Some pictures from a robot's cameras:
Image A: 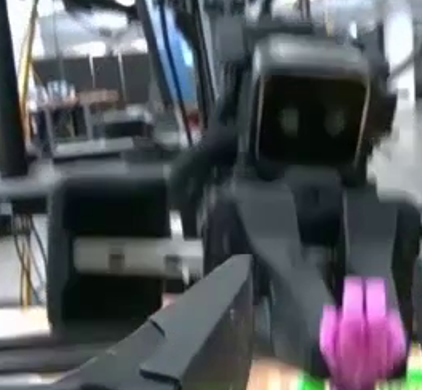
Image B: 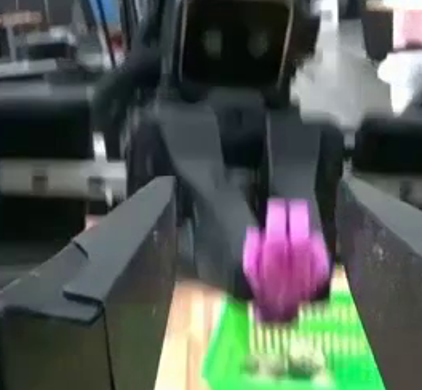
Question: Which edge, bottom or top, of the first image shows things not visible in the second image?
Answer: top

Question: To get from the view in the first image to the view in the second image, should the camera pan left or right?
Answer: right

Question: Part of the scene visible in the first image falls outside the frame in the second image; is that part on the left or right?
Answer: left

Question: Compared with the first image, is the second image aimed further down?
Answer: yes

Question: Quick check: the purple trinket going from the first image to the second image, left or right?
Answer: left

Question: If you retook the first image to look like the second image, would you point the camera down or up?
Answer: down

